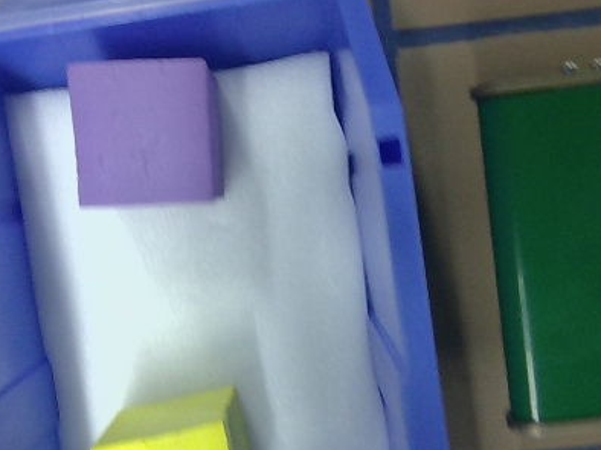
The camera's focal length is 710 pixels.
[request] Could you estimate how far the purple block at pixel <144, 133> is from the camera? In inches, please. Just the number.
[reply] 12.2
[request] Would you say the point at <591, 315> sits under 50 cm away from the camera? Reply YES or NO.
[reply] YES.
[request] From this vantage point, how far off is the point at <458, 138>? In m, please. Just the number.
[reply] 0.393
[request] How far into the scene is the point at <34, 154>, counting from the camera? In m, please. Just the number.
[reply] 0.364
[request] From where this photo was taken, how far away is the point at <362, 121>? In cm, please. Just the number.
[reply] 28.7
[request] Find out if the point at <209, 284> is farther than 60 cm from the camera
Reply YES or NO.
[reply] NO.
